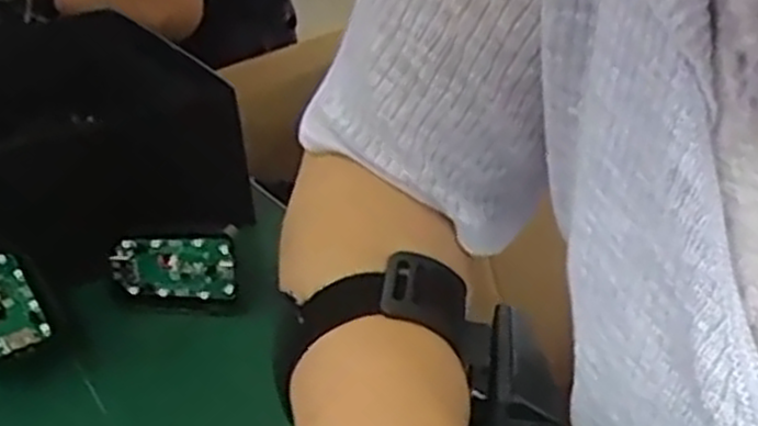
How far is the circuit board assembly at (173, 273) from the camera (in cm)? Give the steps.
Endpoints: (110, 275), (236, 267)
Actual size: about 6.6 cm
Apparent size = sqrt((236 - 110)^2 + (275 - 267)^2) = 126 px
Focal length: about 850 px
Distance = focal length * actual size / apparent size = 850 * 6.6 / 126 = 44.5 cm
